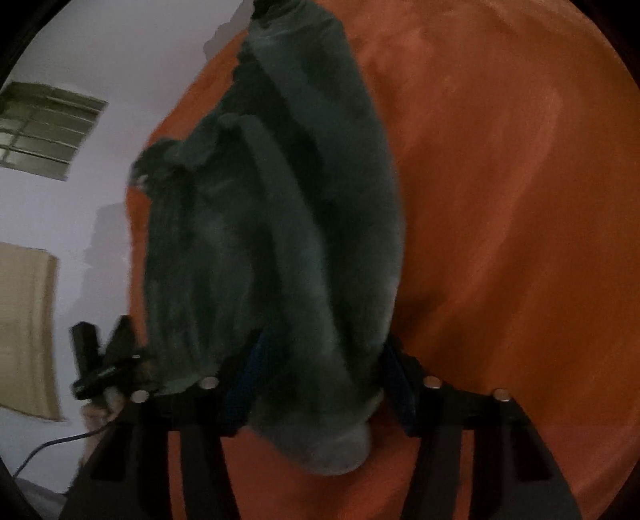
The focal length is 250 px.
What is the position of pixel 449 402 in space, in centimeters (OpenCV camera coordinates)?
(4.5, 4.6, 7.0)

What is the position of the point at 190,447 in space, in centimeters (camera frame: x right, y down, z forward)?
(-3.9, 5.2, 5.1)

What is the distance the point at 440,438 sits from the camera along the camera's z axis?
0.182ft

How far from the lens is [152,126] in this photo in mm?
910

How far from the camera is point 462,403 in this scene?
6.9 centimetres

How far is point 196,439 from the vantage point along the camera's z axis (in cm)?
5.5

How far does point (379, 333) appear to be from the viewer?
0.117 metres

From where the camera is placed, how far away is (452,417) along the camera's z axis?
2.46 inches

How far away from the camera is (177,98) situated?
0.887 metres

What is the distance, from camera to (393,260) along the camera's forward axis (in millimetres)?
119
